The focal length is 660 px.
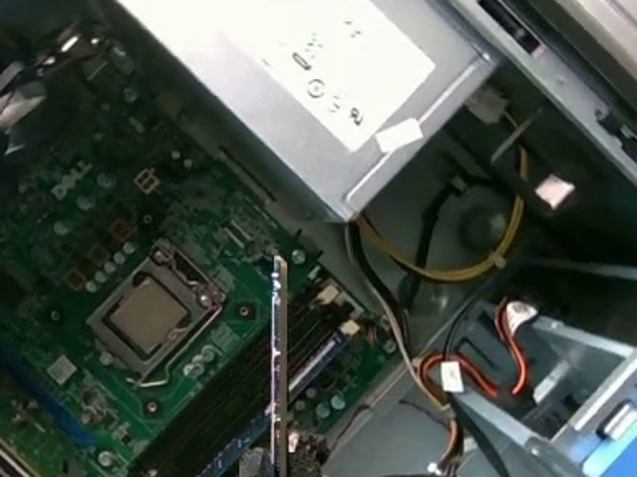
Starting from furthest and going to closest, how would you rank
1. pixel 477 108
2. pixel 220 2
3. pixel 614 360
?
pixel 477 108
pixel 614 360
pixel 220 2

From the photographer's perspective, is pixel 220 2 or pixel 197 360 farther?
pixel 197 360

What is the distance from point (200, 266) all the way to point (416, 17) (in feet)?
0.624

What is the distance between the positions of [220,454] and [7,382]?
120 millimetres

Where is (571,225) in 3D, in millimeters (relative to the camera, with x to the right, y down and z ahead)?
(129, -7, 353)

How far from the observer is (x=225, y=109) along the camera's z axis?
0.233 metres

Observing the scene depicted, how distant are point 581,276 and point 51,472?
27.0cm

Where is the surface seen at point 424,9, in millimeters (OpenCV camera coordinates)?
(37, -81, 235)

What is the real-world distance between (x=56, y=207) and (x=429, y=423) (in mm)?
252

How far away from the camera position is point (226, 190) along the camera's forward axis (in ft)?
1.205

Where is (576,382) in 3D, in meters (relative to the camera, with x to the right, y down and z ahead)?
(0.133, 0.075, 0.361)

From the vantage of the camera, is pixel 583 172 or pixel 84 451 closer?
pixel 583 172

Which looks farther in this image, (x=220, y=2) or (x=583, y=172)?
(x=583, y=172)

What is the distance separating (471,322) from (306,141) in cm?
20.6

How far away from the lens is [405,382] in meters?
0.389

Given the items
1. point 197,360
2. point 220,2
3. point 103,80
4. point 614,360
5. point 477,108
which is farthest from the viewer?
point 197,360

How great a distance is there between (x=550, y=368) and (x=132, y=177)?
0.851ft

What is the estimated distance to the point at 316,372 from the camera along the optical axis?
14.13 inches

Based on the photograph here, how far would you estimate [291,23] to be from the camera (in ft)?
0.747

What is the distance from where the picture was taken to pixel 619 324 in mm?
278

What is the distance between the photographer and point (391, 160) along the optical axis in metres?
0.234

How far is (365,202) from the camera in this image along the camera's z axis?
0.233 m

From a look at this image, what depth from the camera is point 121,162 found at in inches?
14.06
